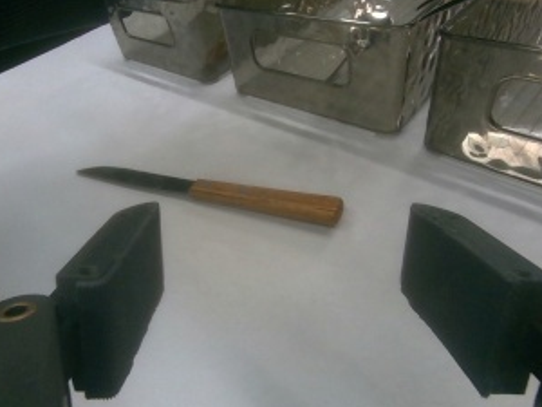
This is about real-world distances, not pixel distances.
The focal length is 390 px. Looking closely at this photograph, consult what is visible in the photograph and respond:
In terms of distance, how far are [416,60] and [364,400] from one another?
0.20 meters

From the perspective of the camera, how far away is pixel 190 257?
0.734ft

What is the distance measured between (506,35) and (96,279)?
13.43 inches

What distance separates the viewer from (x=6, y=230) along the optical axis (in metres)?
0.26

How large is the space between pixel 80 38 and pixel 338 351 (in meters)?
0.52

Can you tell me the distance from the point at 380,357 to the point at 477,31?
0.20 meters

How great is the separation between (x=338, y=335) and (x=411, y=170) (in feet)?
0.40

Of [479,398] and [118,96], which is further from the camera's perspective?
[118,96]

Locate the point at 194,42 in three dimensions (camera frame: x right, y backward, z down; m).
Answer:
(-0.068, -0.339, -0.141)

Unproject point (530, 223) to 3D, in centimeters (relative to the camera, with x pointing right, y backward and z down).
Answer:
(13.5, -21.3, 1.0)

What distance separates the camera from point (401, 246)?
213 millimetres

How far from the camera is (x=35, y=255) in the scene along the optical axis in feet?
0.78

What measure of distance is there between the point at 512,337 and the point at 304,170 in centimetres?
20.0

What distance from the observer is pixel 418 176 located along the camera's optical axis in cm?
24.8

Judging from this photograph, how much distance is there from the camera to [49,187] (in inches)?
11.26

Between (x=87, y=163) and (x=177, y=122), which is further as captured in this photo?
(x=177, y=122)

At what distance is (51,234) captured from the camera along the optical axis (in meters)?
0.25

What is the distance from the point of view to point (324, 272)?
8.16 inches

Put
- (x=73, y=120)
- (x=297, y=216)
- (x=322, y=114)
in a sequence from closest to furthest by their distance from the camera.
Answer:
(x=297, y=216), (x=322, y=114), (x=73, y=120)

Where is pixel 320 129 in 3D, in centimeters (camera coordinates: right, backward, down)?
(3.6, -29.5, -5.5)

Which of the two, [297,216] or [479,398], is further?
[297,216]

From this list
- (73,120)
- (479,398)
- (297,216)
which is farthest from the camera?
(73,120)

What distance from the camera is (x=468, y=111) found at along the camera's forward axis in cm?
22.4
